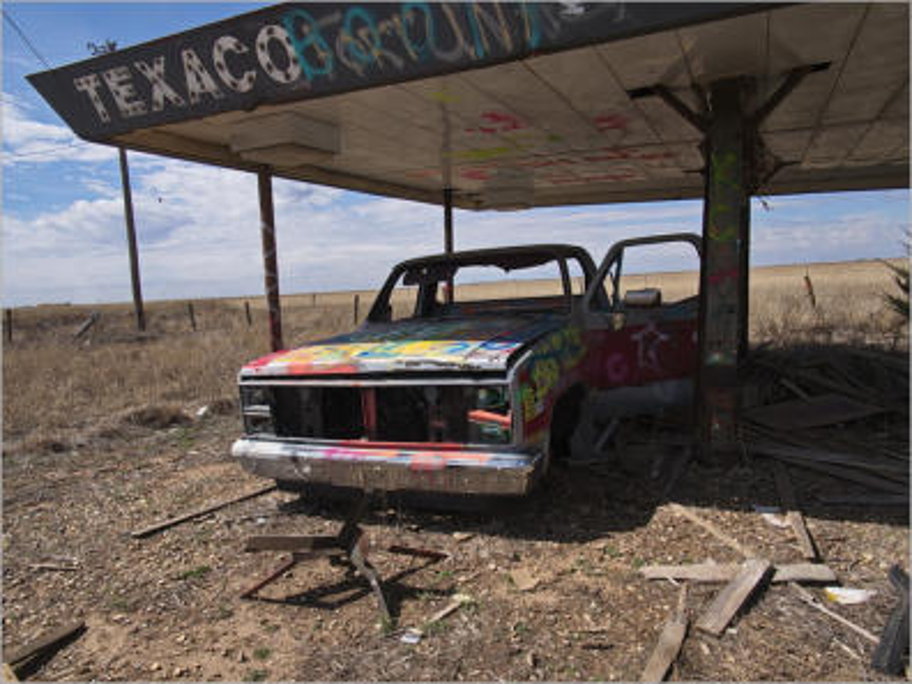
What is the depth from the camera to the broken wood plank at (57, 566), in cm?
311.2
